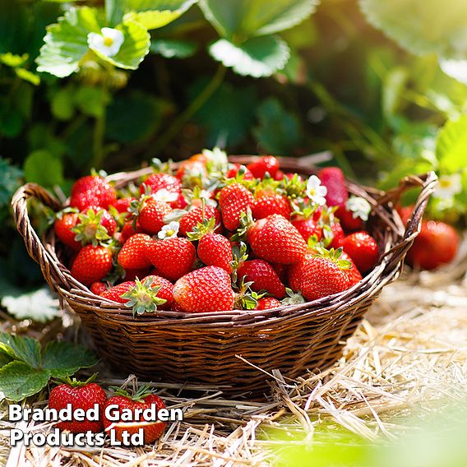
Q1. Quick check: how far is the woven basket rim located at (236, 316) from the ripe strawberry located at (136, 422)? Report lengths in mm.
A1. Approx. 92 mm.

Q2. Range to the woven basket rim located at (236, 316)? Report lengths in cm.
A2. Approx. 53.2 cm.

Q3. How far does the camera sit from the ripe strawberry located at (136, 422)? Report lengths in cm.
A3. Approx. 55.1 cm.

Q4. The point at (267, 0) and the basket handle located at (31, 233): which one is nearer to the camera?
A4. The basket handle located at (31, 233).

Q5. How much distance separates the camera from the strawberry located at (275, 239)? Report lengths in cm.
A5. Approx. 57.5 cm.

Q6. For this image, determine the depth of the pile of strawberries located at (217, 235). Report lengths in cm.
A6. Approx. 57.2 cm.

